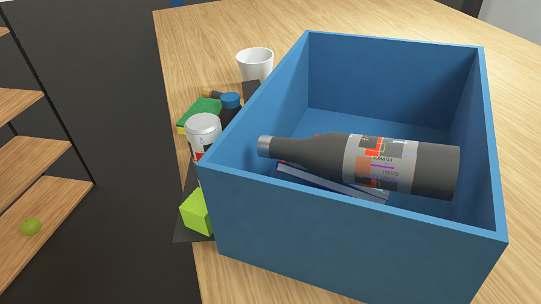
how far away is the bottle at (372, 161) from the cup at (256, 68)
(Unit: mm) Roughly is fine. Number only.
Answer: 456
Between the bottle at (372, 161) and the cup at (256, 68), which is nearer the lens?
Answer: bottle
From the camera's point of view, is the surface at (111, 167) or the surface at (215, 253) farther away?
Answer: surface at (111, 167)
Distance of the surface at (215, 253) relative to the surface at (526, 18)? (Unit: mm) Roughly is fine. Number only.
Answer: 2136
Which of these two is further from the camera: the surface at (384, 241), the surface at (444, 133)?
Answer: surface at (444, 133)
Work out whether the surface at (526, 18) or the surface at (225, 193) is the more distant one.
Answer: surface at (526, 18)
